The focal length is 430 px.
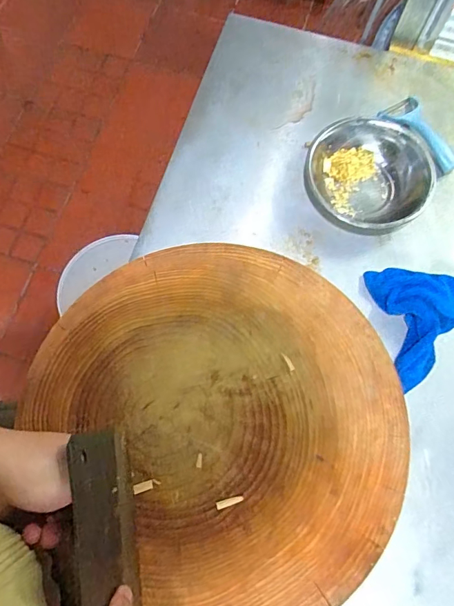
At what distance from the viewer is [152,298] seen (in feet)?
1.576

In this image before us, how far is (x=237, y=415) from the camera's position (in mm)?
444

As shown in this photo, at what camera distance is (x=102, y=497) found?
1.091 feet

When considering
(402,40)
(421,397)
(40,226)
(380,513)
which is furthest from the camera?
(40,226)

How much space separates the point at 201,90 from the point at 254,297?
399 mm

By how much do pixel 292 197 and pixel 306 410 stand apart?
1.027ft

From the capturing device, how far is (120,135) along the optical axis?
5.393 ft

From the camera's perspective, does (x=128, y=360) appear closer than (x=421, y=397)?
Yes

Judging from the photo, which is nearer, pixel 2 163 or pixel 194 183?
pixel 194 183

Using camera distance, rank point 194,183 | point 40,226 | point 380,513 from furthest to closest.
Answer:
point 40,226 > point 194,183 > point 380,513

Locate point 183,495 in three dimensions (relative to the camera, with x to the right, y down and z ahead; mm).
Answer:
(-42, 187, 421)

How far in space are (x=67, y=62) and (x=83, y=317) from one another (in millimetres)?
1735

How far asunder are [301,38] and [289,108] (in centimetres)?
14.6

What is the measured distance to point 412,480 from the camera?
50.4 cm

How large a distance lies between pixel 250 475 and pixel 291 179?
40.9 centimetres

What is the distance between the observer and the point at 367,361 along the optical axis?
45.9 cm

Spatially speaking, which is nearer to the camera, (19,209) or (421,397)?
(421,397)

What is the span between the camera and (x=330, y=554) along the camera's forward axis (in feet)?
1.330

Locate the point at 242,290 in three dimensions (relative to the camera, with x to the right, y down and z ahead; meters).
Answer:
(0.017, -0.013, 0.484)

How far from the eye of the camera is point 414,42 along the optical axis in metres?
0.700

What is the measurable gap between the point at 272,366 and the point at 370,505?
161mm

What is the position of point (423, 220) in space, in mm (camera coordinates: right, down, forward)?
(279, -117, 617)

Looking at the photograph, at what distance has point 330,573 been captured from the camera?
0.400 meters
